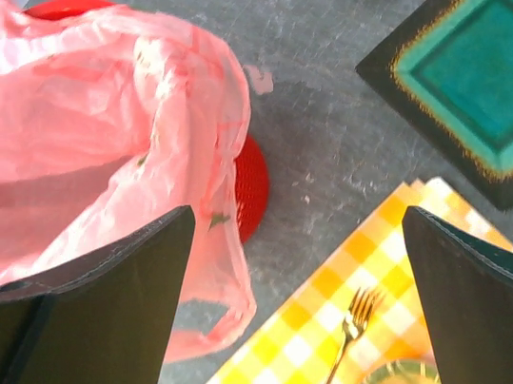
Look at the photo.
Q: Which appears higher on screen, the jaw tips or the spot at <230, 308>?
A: The jaw tips
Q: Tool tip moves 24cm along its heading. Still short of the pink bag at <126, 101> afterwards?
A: No
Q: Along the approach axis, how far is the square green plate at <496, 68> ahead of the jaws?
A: 23.3cm
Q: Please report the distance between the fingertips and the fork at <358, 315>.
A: 27.9cm
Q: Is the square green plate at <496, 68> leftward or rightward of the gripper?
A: Right
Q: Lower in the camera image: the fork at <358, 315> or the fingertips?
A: The fork at <358, 315>
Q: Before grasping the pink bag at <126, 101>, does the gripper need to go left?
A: Yes
